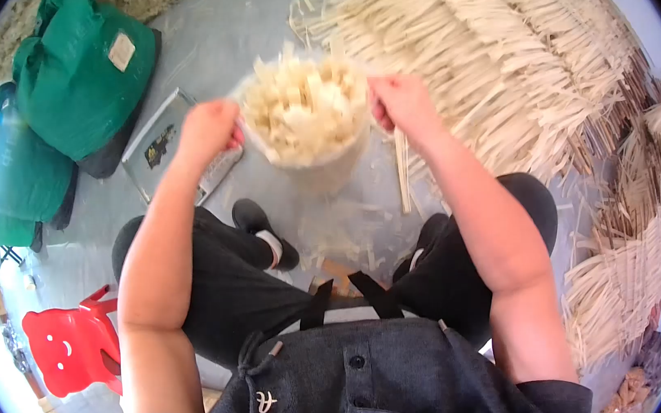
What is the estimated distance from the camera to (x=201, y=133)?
249 mm

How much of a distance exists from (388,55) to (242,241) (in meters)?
0.711

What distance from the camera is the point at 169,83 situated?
71.4 centimetres

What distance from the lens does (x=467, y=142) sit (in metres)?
0.686

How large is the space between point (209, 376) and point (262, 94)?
0.425 m

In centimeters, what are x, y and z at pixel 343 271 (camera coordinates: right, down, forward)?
(3.6, 18.3, 69.2)

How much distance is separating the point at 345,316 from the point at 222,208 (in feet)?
1.826

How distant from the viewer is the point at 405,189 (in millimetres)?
718

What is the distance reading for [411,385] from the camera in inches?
6.27

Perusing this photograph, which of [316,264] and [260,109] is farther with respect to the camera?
[316,264]

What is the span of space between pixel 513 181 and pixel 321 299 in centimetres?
35.3

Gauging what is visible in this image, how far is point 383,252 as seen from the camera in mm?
706

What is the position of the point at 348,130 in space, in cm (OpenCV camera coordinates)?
(2.4, -10.2, 32.7)

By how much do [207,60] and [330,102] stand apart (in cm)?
80.2

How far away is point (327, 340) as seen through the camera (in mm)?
216

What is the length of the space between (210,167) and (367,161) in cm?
46.6

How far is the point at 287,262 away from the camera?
0.654 metres

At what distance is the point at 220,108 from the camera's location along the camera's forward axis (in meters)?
0.270

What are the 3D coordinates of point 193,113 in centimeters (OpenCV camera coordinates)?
(-16.6, -11.3, 25.6)
